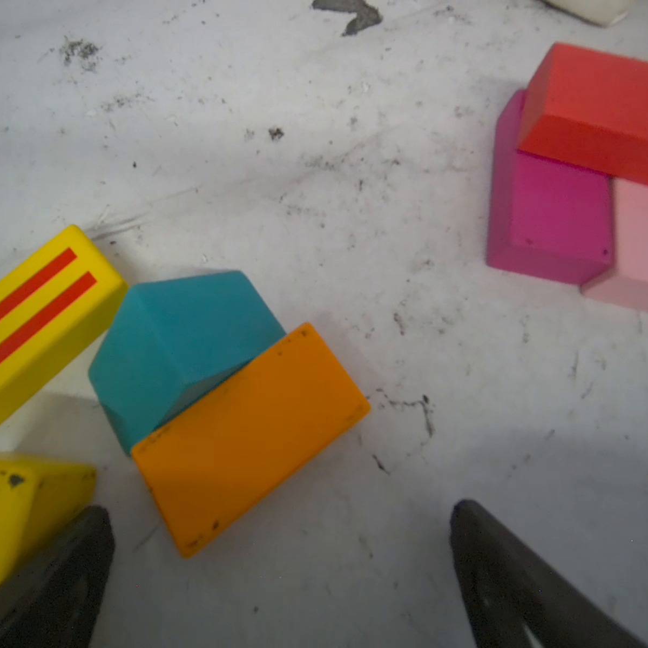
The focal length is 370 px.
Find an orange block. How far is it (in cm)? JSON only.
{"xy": [227, 451], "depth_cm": 9.2}
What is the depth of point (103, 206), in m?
0.136
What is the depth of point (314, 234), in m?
0.129
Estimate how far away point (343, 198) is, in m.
0.133
